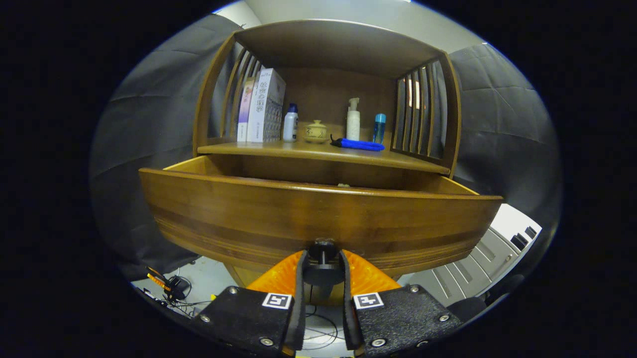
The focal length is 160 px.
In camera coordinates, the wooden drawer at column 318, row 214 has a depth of 140 millimeters.
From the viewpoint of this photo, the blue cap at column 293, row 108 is 428 millimeters away.
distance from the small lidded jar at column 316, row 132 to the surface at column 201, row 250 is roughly 438 millimeters
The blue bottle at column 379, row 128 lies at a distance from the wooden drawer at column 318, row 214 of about 458 millimeters.
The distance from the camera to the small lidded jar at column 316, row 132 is 459 millimeters.
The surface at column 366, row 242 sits 151 millimeters from the camera.
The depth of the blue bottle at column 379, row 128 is 480 millimeters.
